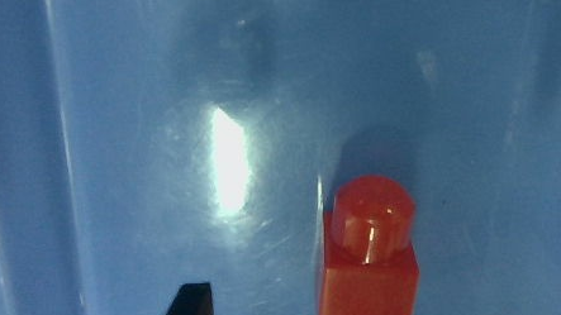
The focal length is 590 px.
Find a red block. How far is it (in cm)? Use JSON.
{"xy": [369, 289], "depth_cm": 18.9}
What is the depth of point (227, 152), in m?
0.201
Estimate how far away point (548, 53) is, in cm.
19.4
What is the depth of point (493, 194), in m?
0.214
